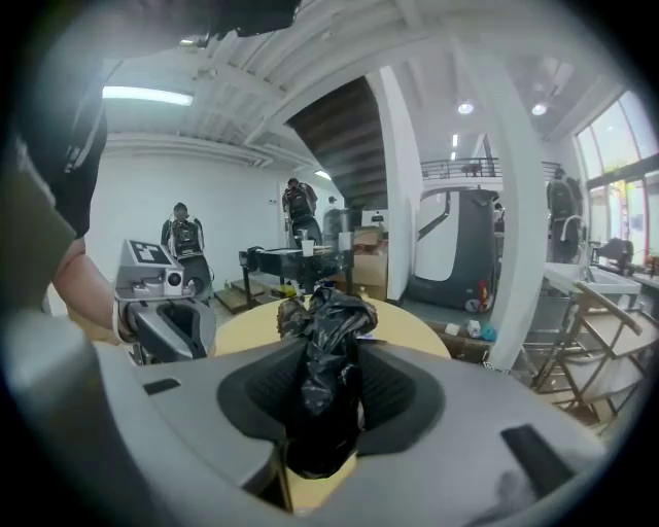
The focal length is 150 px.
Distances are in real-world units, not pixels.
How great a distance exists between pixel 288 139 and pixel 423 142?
16.616 ft

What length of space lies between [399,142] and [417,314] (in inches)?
58.39

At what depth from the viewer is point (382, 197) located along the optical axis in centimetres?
277.2

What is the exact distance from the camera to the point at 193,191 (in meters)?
2.06

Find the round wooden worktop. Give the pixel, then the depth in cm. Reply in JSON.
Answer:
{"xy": [412, 327], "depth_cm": 36.4}

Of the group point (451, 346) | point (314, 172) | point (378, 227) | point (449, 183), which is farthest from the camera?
point (449, 183)

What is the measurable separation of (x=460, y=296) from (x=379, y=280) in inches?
28.37

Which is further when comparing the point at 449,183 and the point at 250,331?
the point at 449,183

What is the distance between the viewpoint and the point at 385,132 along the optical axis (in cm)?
102.6

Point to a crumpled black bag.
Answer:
(327, 308)

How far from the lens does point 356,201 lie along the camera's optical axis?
123.56 inches

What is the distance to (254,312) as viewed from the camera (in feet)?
1.60

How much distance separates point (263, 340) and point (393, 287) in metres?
1.14

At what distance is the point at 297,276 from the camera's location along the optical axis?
0.90 metres

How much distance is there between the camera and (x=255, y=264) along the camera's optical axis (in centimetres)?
123.9

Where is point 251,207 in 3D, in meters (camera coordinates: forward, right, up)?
(2.956, -1.484, 1.106)

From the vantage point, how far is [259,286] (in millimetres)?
2385

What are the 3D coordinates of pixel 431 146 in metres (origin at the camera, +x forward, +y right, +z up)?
(4.302, 3.943, 4.203)

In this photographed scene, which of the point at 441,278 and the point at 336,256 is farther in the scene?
the point at 441,278
